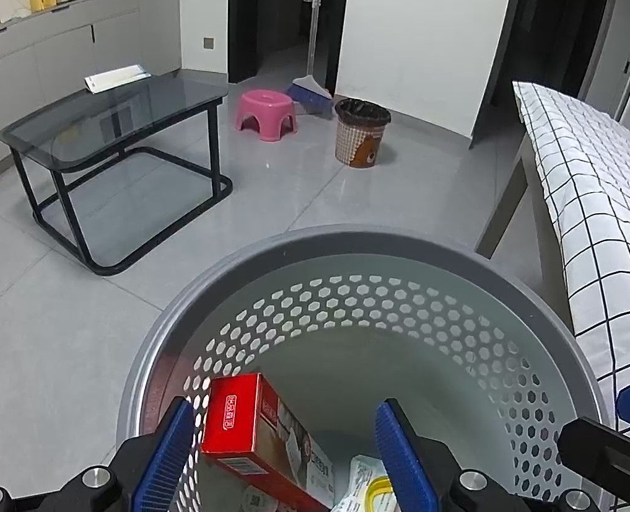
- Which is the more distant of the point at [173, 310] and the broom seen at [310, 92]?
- The broom seen at [310, 92]
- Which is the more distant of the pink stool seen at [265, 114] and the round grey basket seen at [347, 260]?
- The pink stool
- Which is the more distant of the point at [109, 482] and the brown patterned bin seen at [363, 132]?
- The brown patterned bin seen at [363, 132]
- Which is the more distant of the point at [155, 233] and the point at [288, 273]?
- The point at [155, 233]
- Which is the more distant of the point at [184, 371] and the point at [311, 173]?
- The point at [311, 173]
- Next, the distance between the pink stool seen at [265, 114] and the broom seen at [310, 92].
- 39 cm
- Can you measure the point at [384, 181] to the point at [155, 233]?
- 103 cm
